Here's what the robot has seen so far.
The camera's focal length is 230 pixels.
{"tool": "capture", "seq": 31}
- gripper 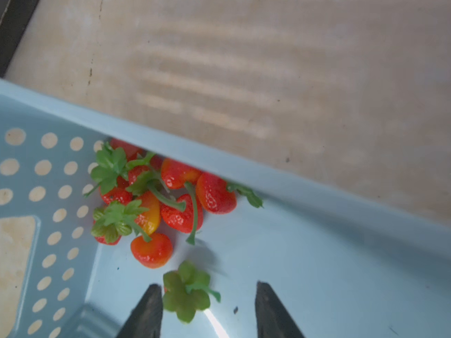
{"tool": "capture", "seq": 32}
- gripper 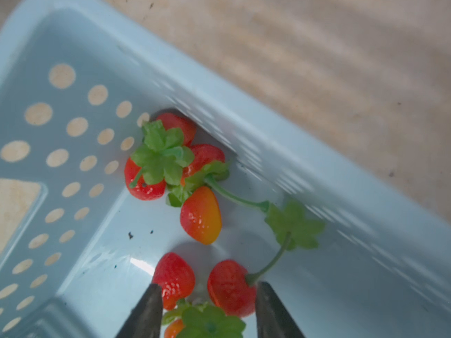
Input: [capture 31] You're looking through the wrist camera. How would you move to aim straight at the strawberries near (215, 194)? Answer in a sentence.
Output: Go 0.1 inches right and 0.5 inches up.
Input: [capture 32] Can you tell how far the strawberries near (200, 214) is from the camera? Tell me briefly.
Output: Estimated at 4.3 inches.
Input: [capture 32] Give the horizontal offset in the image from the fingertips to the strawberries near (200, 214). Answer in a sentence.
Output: I'd say 0.2 inches left.
